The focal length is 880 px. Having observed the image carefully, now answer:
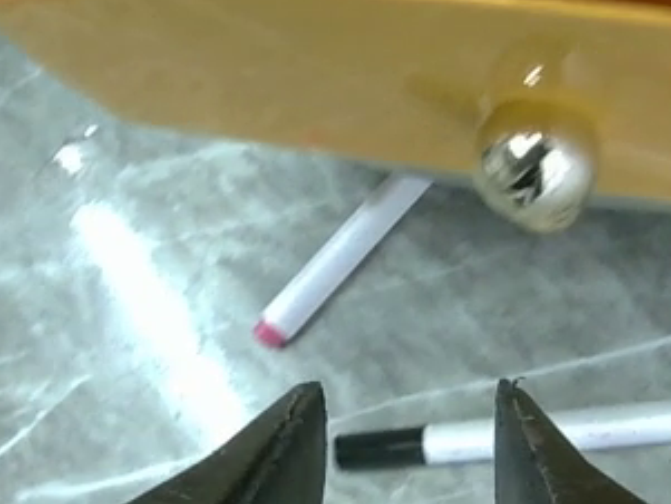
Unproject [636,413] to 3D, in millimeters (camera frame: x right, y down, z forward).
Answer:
(96, 52, 269)

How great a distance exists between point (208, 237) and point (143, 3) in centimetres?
17.0

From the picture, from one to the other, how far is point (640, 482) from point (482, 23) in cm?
18.8

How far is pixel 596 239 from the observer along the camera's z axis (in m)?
0.287

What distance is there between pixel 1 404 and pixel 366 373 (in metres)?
0.133

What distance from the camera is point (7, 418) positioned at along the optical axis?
0.322 metres

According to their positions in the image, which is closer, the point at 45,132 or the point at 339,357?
the point at 339,357

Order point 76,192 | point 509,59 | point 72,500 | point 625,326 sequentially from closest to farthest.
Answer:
point 509,59 < point 625,326 < point 72,500 < point 76,192

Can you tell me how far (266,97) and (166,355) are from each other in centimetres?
15.1

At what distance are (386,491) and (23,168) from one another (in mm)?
181

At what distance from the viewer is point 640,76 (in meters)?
0.138

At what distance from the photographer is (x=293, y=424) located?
0.406ft

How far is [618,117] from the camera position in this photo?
0.512 ft

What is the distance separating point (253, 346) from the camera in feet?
1.006

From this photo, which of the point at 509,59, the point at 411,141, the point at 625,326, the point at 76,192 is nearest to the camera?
the point at 509,59

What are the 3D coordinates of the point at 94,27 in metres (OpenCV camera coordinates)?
(-0.044, -0.041, 0.169)

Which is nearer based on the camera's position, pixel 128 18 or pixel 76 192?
pixel 128 18

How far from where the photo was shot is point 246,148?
0.324m

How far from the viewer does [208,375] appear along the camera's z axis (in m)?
0.308

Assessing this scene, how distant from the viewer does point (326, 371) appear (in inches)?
11.76

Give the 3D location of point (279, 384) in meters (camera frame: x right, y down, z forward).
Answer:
(-0.019, 0.045, 0.302)

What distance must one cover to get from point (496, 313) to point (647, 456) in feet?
0.221

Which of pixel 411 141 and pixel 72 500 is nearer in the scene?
pixel 411 141
